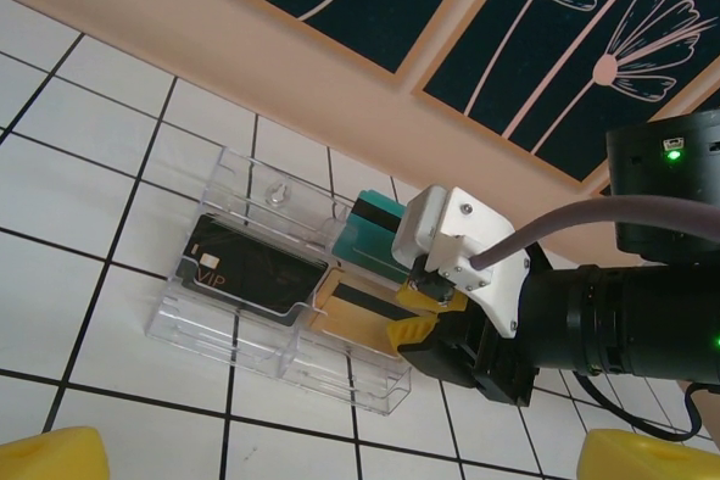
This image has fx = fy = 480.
In the camera's view, which way, right or left, should the black card near (254,279) be pushed to move it away from the gripper?
left
Which is horizontally closer to the image's left edge, the black card near (254,279) or the teal card near (369,236)?
the black card
